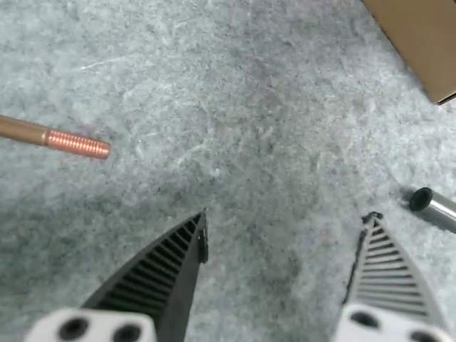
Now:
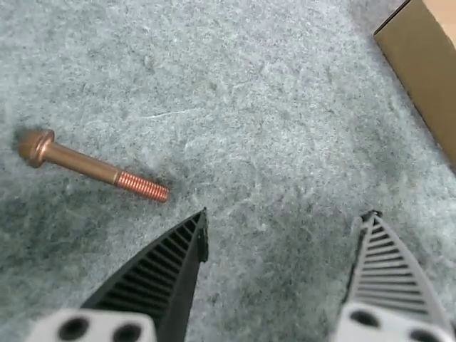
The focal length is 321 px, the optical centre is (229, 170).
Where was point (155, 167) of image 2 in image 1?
[92, 122]
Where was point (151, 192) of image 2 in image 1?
[88, 149]
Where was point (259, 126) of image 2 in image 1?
[207, 67]
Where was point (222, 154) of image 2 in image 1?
[168, 101]
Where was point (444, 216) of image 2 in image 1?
[417, 142]
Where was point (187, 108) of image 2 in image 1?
[123, 55]
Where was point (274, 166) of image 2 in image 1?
[228, 108]
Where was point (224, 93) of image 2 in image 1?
[164, 35]
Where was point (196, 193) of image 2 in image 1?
[141, 145]
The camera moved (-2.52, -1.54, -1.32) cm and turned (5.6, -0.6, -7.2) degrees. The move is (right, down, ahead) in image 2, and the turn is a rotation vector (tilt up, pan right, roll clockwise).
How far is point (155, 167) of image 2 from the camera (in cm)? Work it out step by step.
Same point in image 1: (92, 122)
Lens distortion: small
With the camera's turn undone = (92, 122) rotated by (-5.6, 0.6, 7.2) degrees = (103, 138)
Disparity in x = 103 − 155 = -52 px
Pixels from centre = 103 − 229 = -126 px
Depth = (focal length × move right − pixels from centre × move ahead) ÷ disparity = (321 × (-2.52) − (-126) × (-1.32)) ÷ (-52) = (-808.92 − 166.32) ÷ (-52) = -975.24 ÷ (-52) = 18.8 cm
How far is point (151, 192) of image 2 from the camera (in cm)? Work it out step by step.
Same point in image 1: (88, 149)
Lens distortion: small
With the camera's turn undone = (88, 149) rotated by (-5.6, 0.6, 7.2) degrees = (94, 163)
Disparity in x = 94 − 151 = -57 px
Pixels from centre = 94 − 229 = -135 px
Depth = (focal length × move right − pixels from centre × move ahead) ÷ disparity = (321 × (-2.52) − (-135) × (-1.32)) ÷ (-57) = (-808.92 − 178.2) ÷ (-57) = -987.12 ÷ (-57) = 17.3 cm
